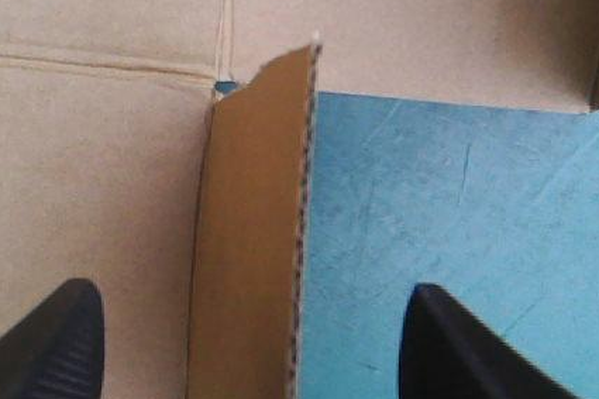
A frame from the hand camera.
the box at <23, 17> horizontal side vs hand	Left
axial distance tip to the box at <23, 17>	2.9 in
